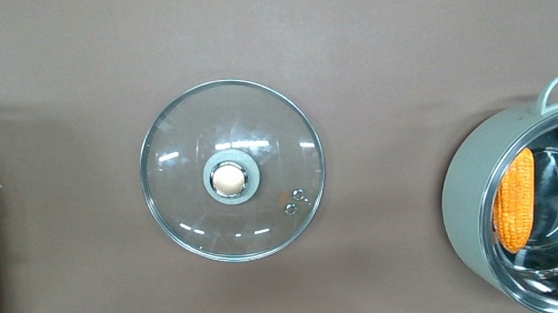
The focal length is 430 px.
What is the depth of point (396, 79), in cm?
55.2
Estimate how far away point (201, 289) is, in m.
0.590
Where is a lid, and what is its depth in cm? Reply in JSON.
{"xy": [232, 170], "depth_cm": 51.4}
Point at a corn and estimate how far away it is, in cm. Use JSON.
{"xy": [515, 201], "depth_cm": 50.0}
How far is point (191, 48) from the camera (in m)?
0.537
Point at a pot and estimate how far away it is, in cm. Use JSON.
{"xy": [475, 208], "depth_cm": 47.2}
